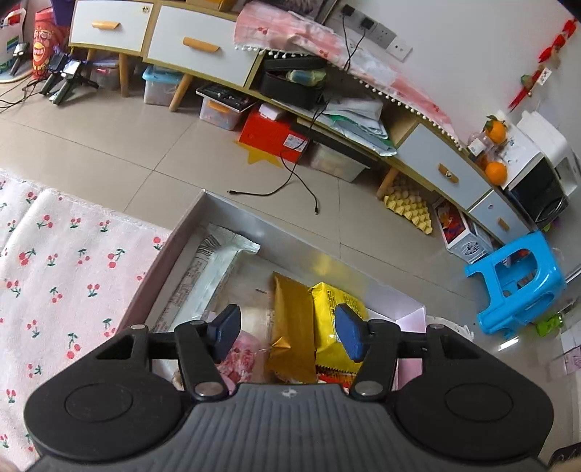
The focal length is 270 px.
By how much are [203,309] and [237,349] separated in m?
0.04

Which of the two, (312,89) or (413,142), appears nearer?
(312,89)

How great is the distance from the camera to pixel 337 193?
93.9 centimetres

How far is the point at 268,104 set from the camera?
0.79 metres

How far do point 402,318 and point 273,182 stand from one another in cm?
64.3

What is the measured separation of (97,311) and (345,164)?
0.92m

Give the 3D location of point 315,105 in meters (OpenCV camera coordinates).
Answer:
(0.085, -0.440, 0.758)

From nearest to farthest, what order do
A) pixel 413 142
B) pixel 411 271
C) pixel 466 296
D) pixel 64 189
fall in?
1. pixel 64 189
2. pixel 413 142
3. pixel 411 271
4. pixel 466 296

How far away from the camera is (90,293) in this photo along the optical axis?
0.518 feet

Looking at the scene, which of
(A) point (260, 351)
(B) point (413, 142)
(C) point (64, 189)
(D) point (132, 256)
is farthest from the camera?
(B) point (413, 142)

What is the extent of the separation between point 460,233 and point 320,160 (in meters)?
0.73

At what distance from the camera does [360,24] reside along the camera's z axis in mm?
682

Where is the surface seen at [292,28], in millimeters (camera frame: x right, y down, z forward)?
(13, -615, 580)

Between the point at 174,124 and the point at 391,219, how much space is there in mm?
872

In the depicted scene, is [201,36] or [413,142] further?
[413,142]

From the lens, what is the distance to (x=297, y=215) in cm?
79.0

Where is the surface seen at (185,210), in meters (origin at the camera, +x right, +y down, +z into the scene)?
(-0.256, -0.090, 0.633)

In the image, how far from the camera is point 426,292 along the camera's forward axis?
87.2 cm

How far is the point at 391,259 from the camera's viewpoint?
0.88 metres

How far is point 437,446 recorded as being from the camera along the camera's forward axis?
37mm

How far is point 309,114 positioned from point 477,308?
108.3 cm

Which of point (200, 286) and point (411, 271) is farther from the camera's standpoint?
point (411, 271)

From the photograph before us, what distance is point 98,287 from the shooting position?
0.538 ft
